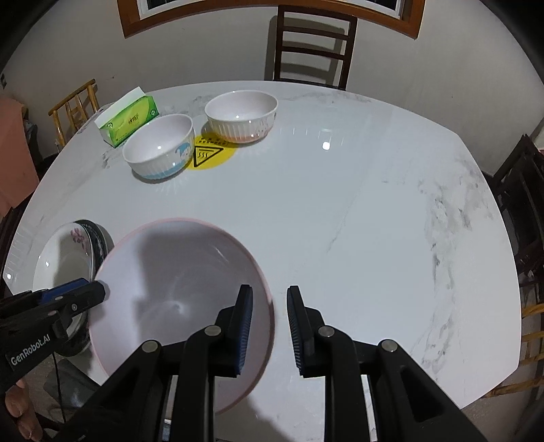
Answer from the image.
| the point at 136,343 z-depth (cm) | 14.5 |
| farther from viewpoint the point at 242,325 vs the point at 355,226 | point at 355,226 |
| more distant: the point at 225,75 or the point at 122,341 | point at 225,75 |
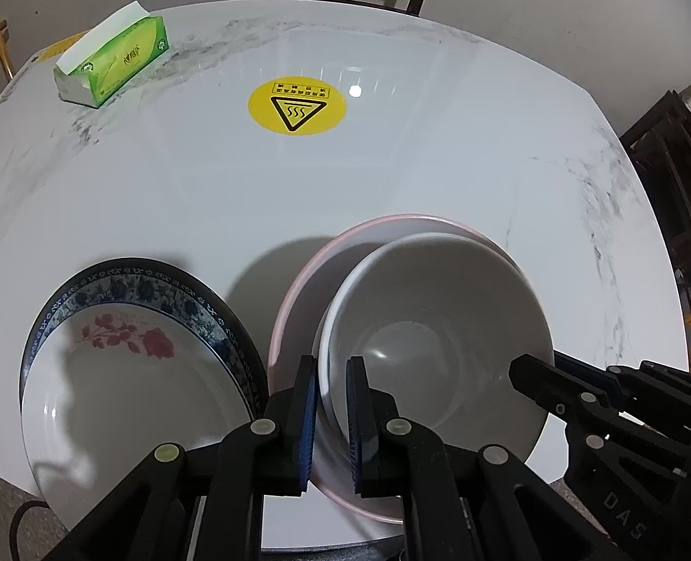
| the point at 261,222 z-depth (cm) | 22.9 |
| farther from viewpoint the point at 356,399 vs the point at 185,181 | point at 185,181 |
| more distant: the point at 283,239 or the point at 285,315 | point at 283,239 |
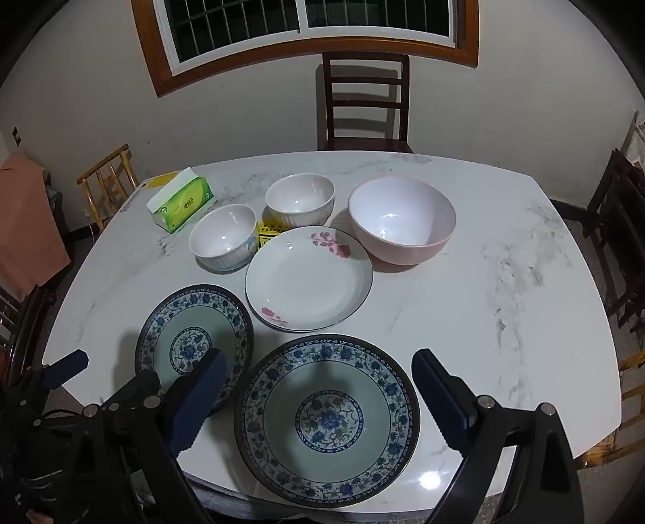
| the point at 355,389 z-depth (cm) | 25.4 |
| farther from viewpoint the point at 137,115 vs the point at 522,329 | point at 137,115 |
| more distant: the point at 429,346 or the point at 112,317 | point at 112,317 |
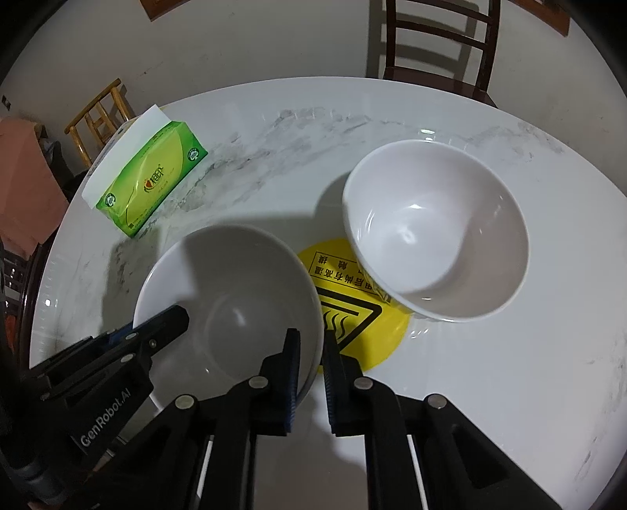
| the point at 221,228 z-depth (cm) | 12.6 |
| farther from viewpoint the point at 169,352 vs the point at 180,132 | point at 180,132 |
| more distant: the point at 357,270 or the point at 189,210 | point at 189,210 |
